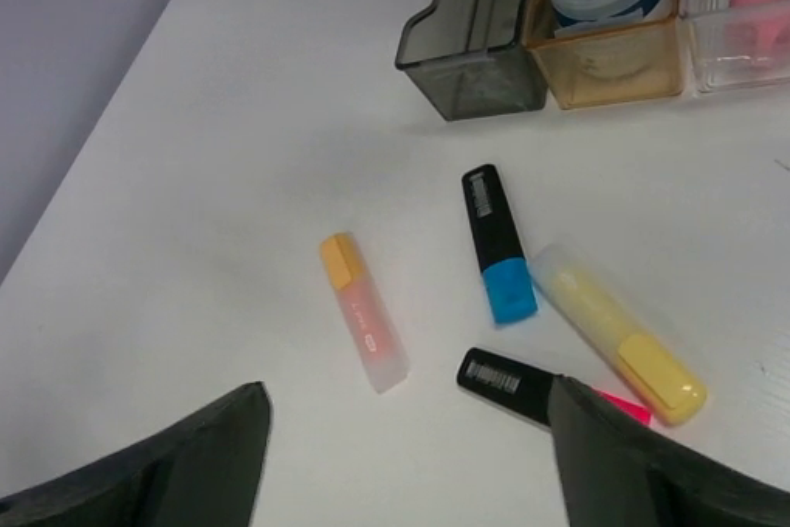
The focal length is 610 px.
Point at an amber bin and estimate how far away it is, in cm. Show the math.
Position in the image: (629, 62)
Edge pixels: (524, 42), (676, 23)
Size in the image = sqrt((676 - 524)^2 + (42 - 23)^2) = 153 px
True size: about 7.8 cm
Depth = focal length * true size / size in the image = 610 * 7.8 / 153 = 31.1 cm
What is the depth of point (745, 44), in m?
0.301
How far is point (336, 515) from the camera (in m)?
0.365
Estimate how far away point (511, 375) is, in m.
0.329
